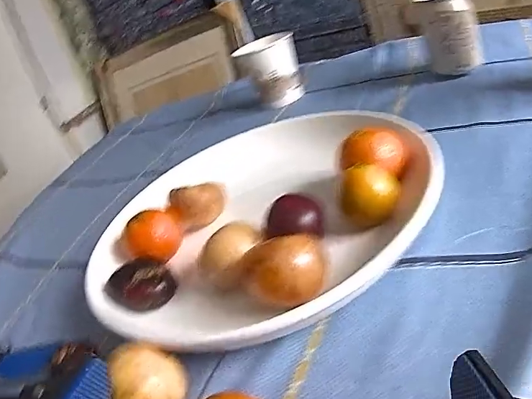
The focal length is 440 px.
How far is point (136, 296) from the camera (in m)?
0.27
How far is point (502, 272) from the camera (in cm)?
21.6
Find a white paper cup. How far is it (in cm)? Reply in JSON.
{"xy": [269, 60], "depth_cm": 51.3}
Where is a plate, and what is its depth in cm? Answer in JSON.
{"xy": [269, 161], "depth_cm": 39.4}
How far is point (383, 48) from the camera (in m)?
0.57
